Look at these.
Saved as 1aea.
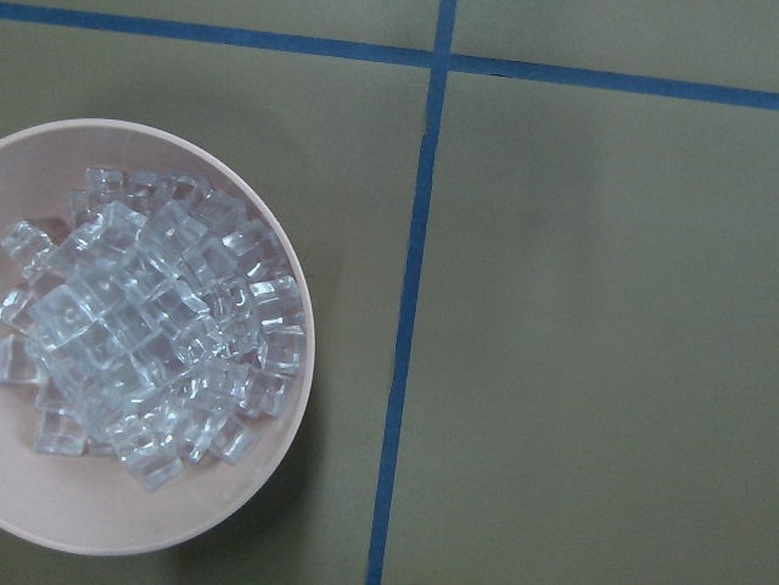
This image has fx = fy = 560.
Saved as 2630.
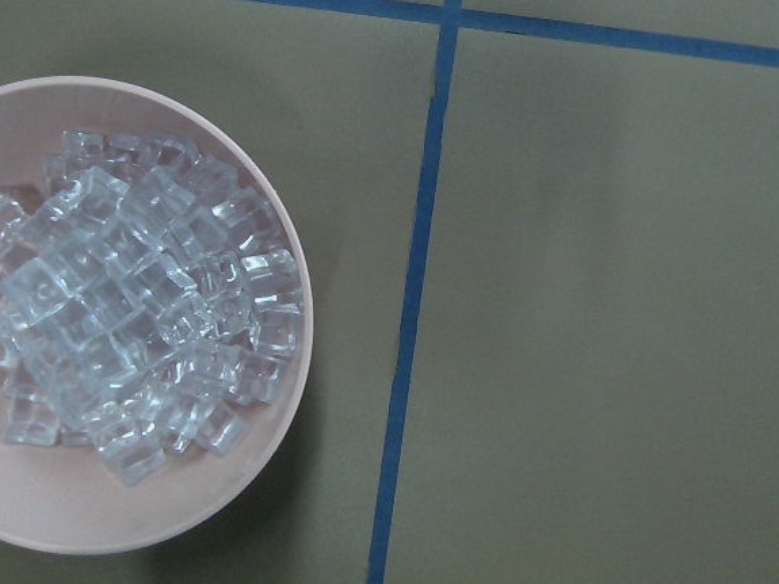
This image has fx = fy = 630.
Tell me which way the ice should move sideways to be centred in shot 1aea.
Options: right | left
right

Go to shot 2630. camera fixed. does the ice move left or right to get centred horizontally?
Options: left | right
right

